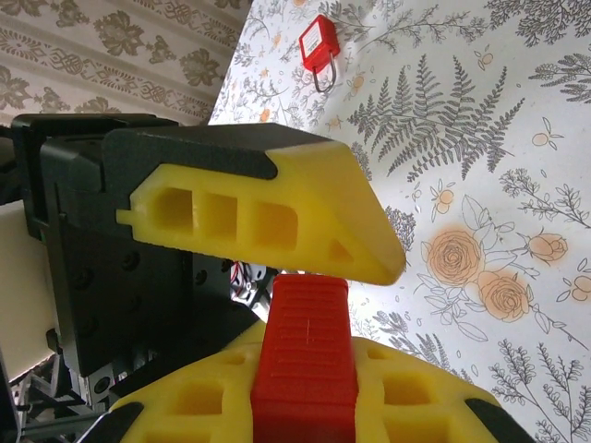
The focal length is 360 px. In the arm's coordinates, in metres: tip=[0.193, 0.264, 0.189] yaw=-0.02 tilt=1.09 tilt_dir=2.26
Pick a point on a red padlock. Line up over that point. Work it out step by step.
Red padlock: at (319, 42)
Going straight down, the gripper lands at: (547, 339)
Gap right in the image ≈ -0.143 m
Gap up in the image ≈ 0.295 m
Image right, in the arm's axes = (cos(yaw), sin(yaw)) = (cos(-0.02), sin(-0.02)) = (1.000, -0.020)
Image up, in the arm's axes = (-sin(yaw), cos(yaw)) = (0.020, 1.000)
Move = gap right * image right + gap up * image up = -0.143 * (1.000, -0.020) + 0.295 * (0.020, 1.000) = (-0.137, 0.298) m
Goal = tip + move = (0.193, 0.264) + (-0.137, 0.298) = (0.056, 0.562) m
Length of the move = sqrt((-0.137)^2 + 0.298^2) = 0.328 m
Lined up already (within 0.02 m)? 0.328 >= 0.02, so no
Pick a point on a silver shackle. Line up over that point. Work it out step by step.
Silver shackle: at (323, 75)
Going straight down, the gripper lands at: (547, 339)
Gap right in the image ≈ -0.160 m
Gap up in the image ≈ 0.275 m
Image right, in the arm's axes = (cos(yaw), sin(yaw)) = (cos(-0.02), sin(-0.02)) = (1.000, -0.020)
Image up, in the arm's axes = (-sin(yaw), cos(yaw)) = (0.020, 1.000)
Move = gap right * image right + gap up * image up = -0.160 * (1.000, -0.020) + 0.275 * (0.020, 1.000) = (-0.154, 0.278) m
Goal = tip + move = (0.193, 0.264) + (-0.154, 0.278) = (0.039, 0.542) m
Length of the move = sqrt((-0.154)^2 + 0.278^2) = 0.318 m
Lined up already (within 0.02 m)? 0.318 >= 0.02, so no
